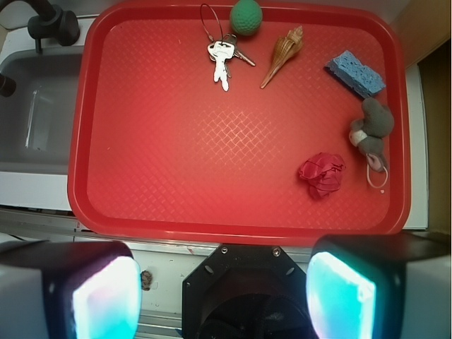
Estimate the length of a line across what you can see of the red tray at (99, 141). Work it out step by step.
Physical size ≈ 40.6 cm
Edge pixels: (75, 116), (407, 129)
Size in pixels = √((407 - 75)² + (129 - 116)²) = 332 px
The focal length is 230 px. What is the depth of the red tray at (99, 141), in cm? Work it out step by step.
Distance = focal length × physical size / size in pixels = 230 × 40.6 / 332 = 28.1 cm
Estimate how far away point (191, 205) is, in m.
0.280
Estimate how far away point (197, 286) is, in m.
0.263
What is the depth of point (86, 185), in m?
0.285
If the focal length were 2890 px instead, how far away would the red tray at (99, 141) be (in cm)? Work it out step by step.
Distance = focal length × physical size / size in pixels = 2890 × 40.6 / 332 = 353.4 cm
